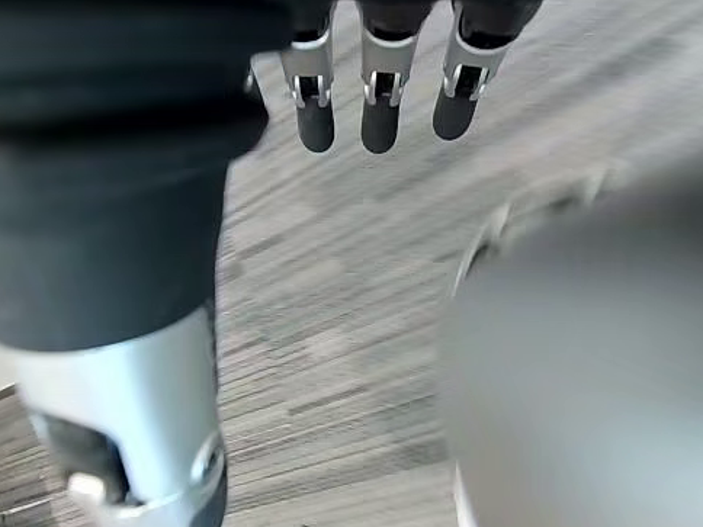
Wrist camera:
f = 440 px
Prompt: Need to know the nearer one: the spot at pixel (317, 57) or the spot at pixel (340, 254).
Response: The spot at pixel (317, 57)

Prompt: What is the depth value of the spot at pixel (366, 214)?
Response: 25.2 inches

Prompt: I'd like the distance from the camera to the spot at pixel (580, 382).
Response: 3.0 inches

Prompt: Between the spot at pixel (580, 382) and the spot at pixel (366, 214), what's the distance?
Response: 22.5 inches

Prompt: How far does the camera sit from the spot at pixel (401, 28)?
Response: 5.0 inches

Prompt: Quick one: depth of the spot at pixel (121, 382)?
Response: 2.5 inches

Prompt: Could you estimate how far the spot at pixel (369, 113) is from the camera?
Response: 6.9 inches

